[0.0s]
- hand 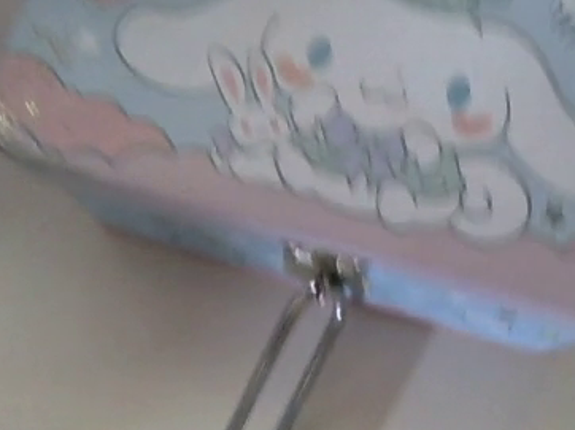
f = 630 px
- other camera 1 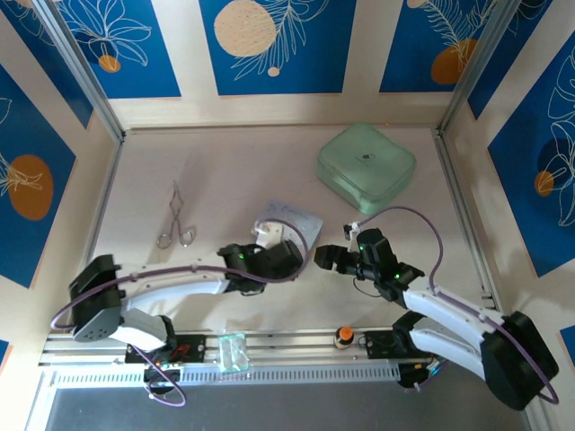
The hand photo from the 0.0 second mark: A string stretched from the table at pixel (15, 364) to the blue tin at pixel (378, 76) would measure 14.9 centimetres.
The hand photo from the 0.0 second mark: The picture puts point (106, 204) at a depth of 19.0 centimetres.
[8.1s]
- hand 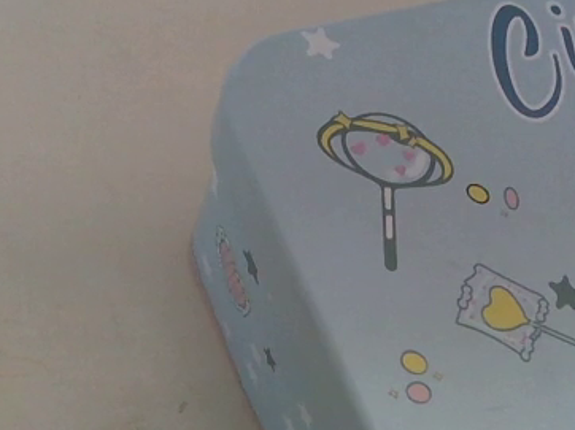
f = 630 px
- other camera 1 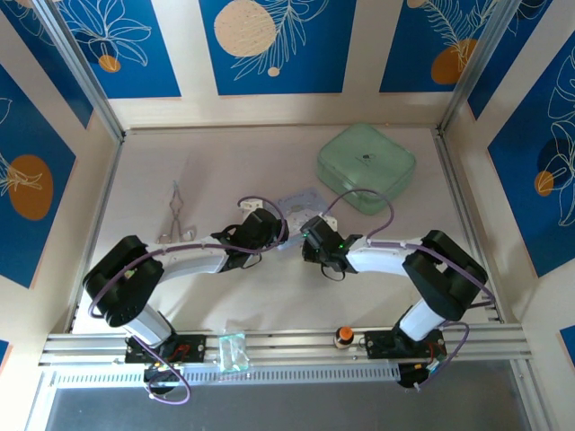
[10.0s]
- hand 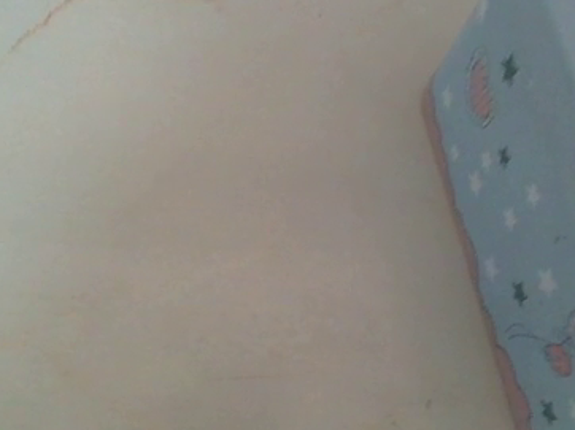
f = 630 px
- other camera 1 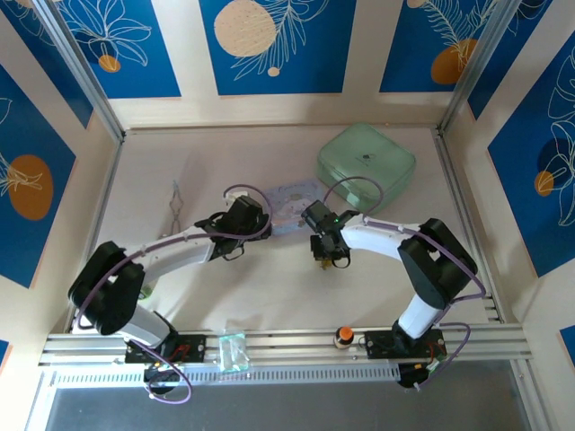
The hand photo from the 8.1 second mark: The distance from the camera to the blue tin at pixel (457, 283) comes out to 9.1 centimetres.
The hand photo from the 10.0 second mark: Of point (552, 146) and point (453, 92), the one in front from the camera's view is point (552, 146).
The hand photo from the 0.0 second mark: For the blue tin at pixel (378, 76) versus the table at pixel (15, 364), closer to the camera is the blue tin.
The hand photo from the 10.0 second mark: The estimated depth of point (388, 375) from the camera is 16.5 centimetres.
